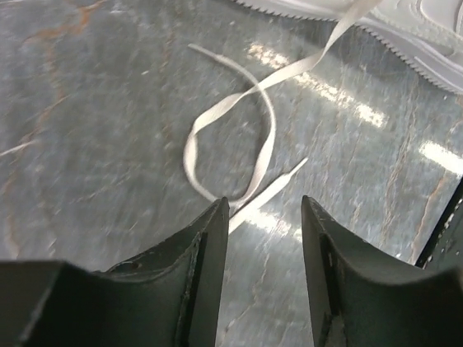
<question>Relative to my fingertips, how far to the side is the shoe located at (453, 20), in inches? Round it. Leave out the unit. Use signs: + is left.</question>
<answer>-4</answer>
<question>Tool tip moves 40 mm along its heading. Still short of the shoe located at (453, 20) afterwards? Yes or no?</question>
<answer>Yes</answer>
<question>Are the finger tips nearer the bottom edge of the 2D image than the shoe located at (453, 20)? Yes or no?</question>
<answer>Yes</answer>
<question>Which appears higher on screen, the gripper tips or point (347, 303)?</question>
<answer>The gripper tips</answer>
